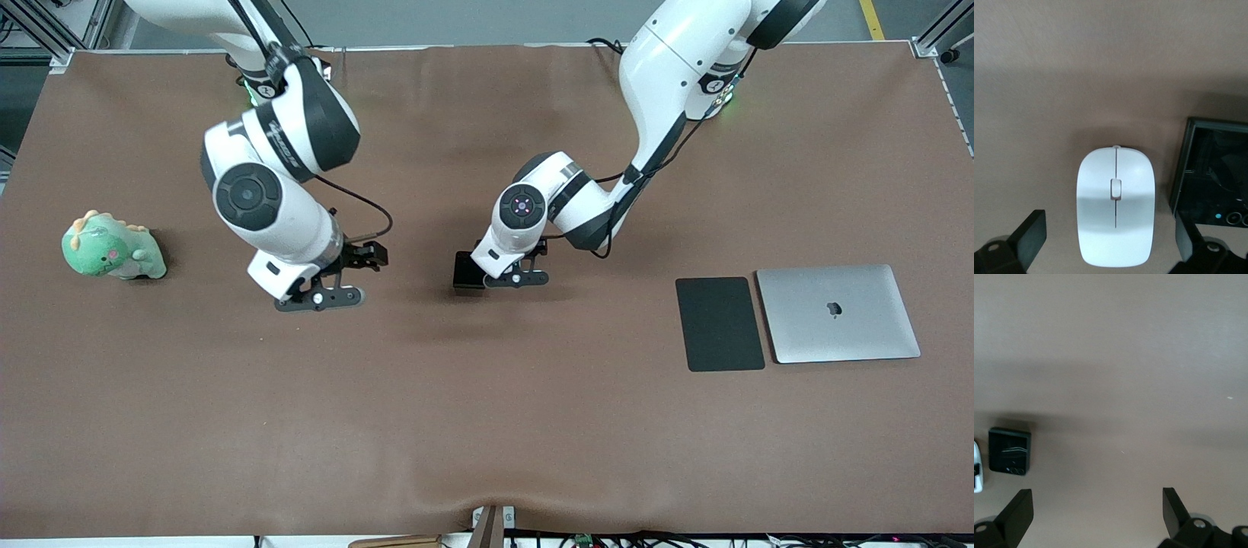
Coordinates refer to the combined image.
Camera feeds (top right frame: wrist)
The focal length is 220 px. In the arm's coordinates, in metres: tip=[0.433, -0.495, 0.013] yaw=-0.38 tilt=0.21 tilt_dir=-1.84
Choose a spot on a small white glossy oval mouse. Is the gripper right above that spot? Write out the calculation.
Small white glossy oval mouse: at (1116, 212)
Spot straight below the gripper: (1111, 222)
Offset right in the image ≈ 0.005 m
Offset up in the image ≈ 0.013 m
Image right, in the arm's axes = (cos(yaw), sin(yaw)) = (cos(-0.38), sin(-0.38)) = (0.929, -0.371)
Image up, in the arm's axes = (-sin(yaw), cos(yaw)) = (0.371, 0.929)
Move = offset right × image right + offset up × image up = 0.005 × (0.929, -0.371) + 0.013 × (0.371, 0.929) = (0.009, 0.010) m
New position = tip + move = (0.433, -0.495) + (0.009, 0.010) = (0.442, -0.485) m
Length of the move = √(0.009² + 0.010²) = 0.013 m
Lined up (within 0.02 m)? 0.013 < 0.02, so yes
